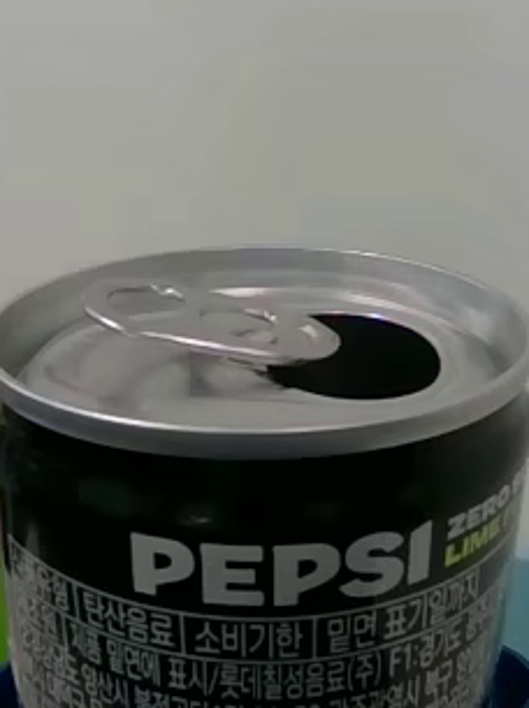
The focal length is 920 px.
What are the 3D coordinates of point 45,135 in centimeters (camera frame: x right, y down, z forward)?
(-10.4, -10.4, 43.3)

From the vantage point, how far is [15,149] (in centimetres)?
44.9

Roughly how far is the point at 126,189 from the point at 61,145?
1.75 inches

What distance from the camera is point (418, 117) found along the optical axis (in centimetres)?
31.5

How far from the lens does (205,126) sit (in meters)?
0.372

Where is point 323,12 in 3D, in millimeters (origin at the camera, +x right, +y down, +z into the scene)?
(21, -121, 324)

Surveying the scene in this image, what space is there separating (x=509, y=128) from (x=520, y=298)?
0.057 metres

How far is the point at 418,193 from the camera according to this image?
32.4cm

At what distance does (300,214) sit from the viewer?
14.09 inches

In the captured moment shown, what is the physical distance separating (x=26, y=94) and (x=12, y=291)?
0.357ft

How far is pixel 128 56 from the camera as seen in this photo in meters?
0.385

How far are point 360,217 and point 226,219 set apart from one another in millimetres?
65

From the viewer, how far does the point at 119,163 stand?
40.8 cm

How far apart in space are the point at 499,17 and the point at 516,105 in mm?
28

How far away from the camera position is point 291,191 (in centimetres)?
35.6

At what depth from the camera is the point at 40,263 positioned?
1.528 ft

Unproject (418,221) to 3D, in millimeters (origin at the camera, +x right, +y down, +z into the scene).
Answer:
(55, -47, 327)
